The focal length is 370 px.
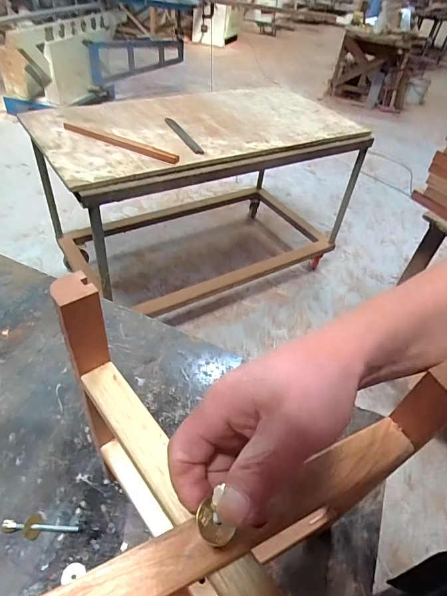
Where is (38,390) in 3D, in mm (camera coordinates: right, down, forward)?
(-285, 142, 576)

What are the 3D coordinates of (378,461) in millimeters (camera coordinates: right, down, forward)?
(115, 121, 277)

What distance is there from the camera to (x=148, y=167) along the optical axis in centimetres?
106.8

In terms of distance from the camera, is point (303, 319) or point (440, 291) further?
point (303, 319)

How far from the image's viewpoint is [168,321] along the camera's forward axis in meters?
1.614

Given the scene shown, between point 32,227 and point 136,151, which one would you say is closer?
point 136,151

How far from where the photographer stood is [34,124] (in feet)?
3.893

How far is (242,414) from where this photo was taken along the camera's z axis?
0.658 feet

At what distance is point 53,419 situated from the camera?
0.542m

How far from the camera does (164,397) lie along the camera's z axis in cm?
58.7

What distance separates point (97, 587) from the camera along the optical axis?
20.7cm

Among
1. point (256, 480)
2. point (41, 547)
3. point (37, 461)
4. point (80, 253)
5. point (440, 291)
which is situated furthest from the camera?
point (80, 253)

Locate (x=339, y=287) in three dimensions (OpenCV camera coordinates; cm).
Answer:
(56.6, -5.4, 182.3)

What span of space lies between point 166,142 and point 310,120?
0.623 m

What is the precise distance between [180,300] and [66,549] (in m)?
1.028

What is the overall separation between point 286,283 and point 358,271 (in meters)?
0.410

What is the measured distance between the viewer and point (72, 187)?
3.189ft

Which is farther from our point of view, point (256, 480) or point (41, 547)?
point (41, 547)

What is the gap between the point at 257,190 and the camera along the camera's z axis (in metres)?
2.033

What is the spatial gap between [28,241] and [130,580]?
1929 millimetres

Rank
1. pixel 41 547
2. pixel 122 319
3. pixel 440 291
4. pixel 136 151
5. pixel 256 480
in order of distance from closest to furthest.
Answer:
pixel 256 480 → pixel 440 291 → pixel 41 547 → pixel 122 319 → pixel 136 151

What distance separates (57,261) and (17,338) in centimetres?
123.4

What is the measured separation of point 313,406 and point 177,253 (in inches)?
68.77
